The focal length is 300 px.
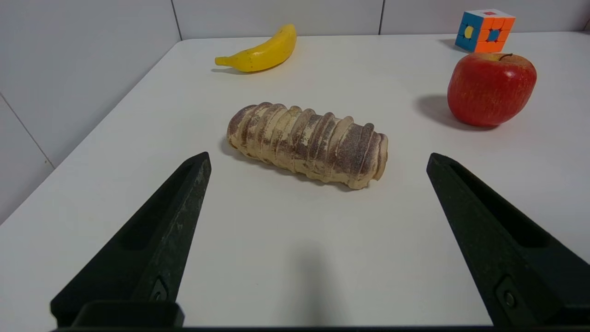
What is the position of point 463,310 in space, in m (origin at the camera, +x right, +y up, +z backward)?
(0.116, -0.100, -0.201)

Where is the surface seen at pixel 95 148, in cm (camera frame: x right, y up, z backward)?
(-22.6, 1.8, -34.0)

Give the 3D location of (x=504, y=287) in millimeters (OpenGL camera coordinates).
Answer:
(62, -36, -85)

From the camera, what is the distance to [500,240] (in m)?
0.086

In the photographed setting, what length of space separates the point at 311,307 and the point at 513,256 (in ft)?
0.499

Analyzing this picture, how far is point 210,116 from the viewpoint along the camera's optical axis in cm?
38.5

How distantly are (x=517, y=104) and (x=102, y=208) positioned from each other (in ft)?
1.404

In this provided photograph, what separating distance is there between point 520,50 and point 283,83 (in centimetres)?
44.0

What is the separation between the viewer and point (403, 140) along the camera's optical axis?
33.4 centimetres

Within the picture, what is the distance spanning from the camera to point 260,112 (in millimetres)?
295

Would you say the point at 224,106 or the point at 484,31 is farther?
the point at 484,31

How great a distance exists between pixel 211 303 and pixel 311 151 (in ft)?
0.467

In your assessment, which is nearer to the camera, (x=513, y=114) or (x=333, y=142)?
(x=333, y=142)

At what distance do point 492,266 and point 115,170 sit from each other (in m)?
0.332

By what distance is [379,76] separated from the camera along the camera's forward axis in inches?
18.06

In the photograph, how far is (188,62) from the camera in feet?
1.742

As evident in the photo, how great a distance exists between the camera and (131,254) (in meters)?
0.078

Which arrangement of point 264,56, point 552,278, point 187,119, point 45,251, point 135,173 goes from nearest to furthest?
1. point 552,278
2. point 45,251
3. point 135,173
4. point 187,119
5. point 264,56

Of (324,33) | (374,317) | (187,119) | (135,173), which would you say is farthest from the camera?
(324,33)

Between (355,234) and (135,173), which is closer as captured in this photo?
(355,234)

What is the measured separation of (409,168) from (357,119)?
9.9 centimetres

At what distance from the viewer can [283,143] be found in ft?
0.894

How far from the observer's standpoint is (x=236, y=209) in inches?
10.52
